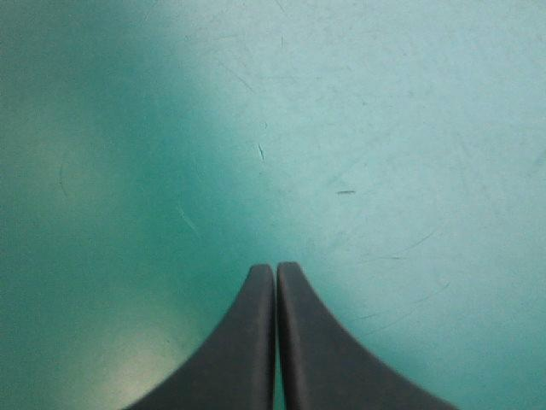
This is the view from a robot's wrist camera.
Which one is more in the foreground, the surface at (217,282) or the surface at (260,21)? the surface at (217,282)
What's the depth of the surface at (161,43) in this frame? 254mm
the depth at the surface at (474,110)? 228mm
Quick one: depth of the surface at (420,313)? 204mm
